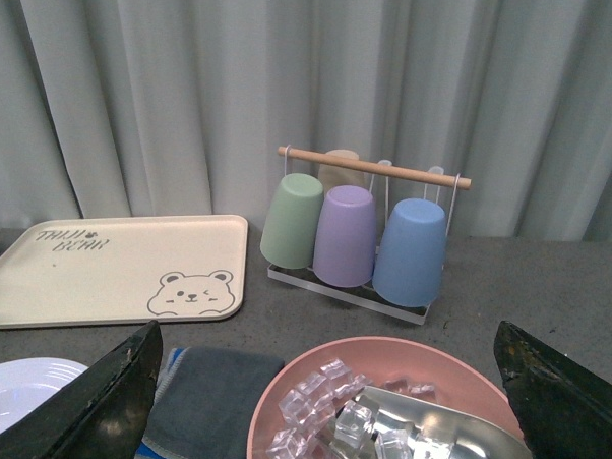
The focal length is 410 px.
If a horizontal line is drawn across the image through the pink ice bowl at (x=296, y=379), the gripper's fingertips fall above it.
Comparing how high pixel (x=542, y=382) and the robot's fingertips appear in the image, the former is lower.
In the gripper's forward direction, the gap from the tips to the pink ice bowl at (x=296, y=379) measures 15.0 centimetres.
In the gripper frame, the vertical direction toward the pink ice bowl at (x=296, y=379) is down.
